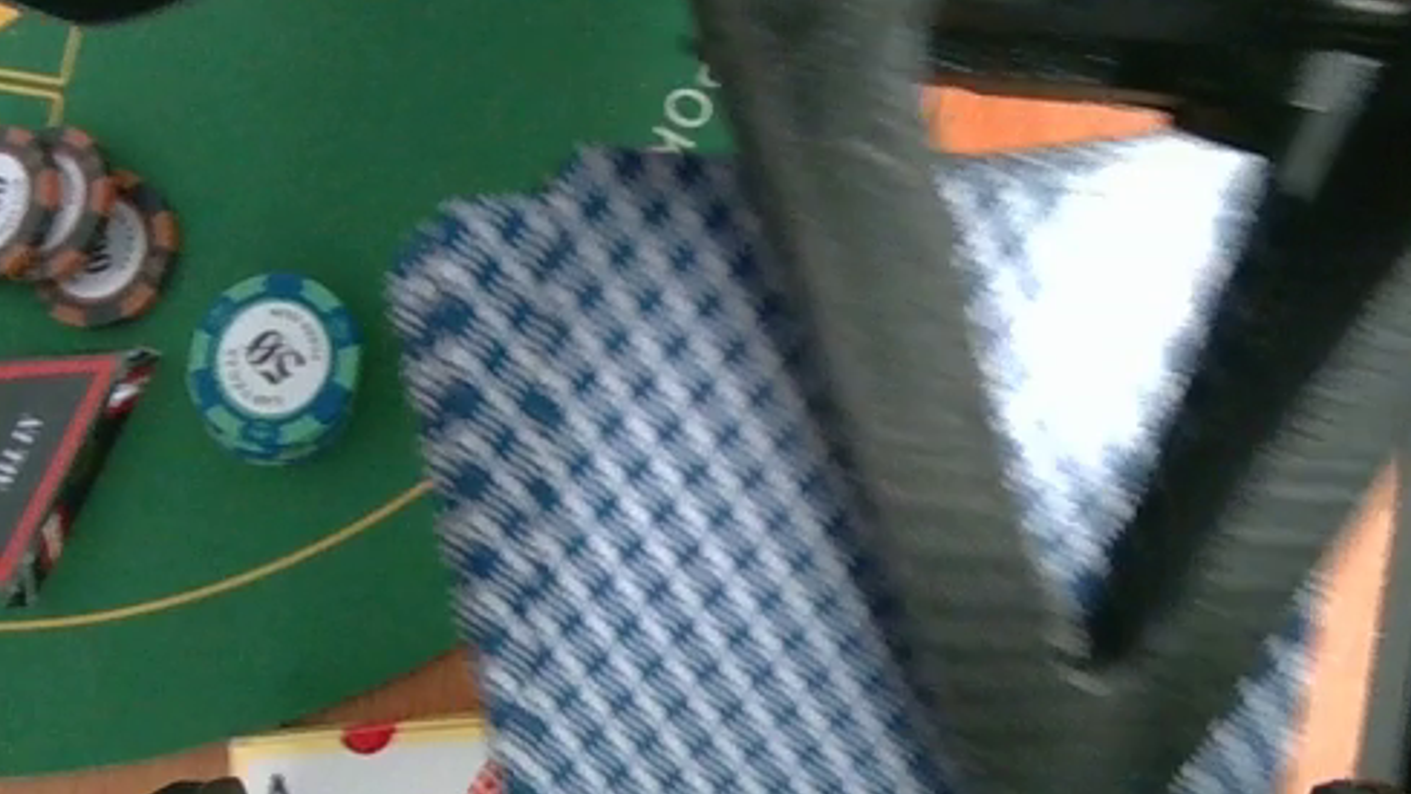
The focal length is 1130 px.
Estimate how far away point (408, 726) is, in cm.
24.5
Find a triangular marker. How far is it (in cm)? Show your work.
Location: (12, 434)
Edge pixels: (18, 363), (36, 588)
Apparent size = √((36 − 18)² + (588 − 363)²) = 226 px
Real size ≈ 5.4 cm
Depth = focal length × real size / apparent size = 1130 × 5.4 / 226 = 27.0 cm
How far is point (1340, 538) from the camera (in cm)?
7.8
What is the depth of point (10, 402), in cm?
26.7
